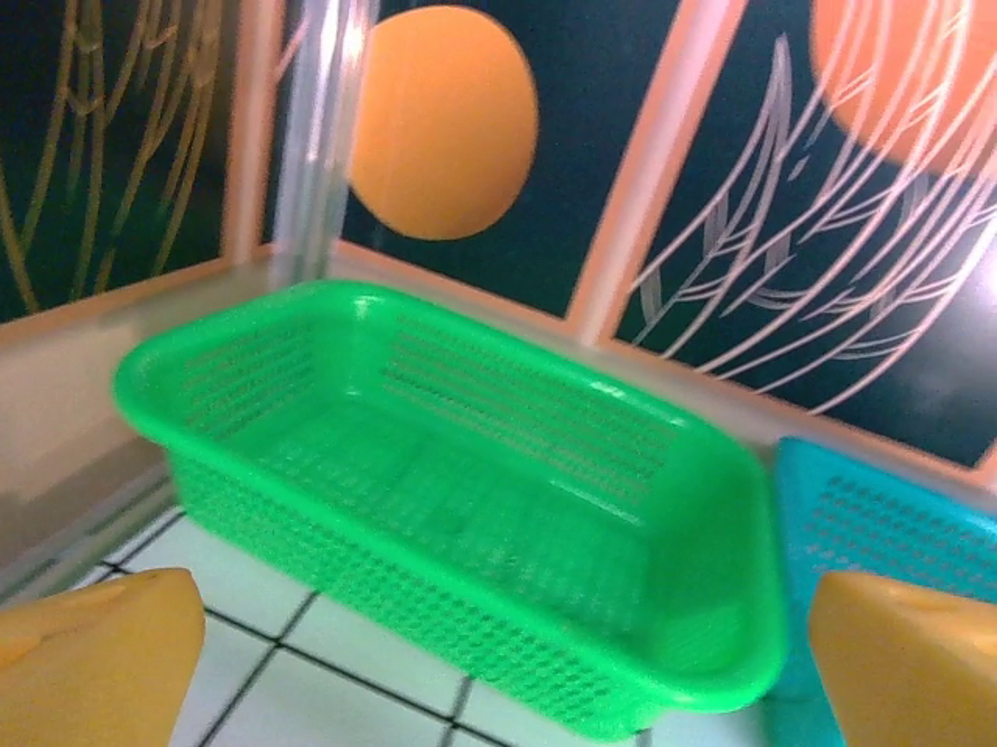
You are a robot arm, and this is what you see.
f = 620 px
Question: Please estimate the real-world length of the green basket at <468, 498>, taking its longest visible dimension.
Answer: 370 mm

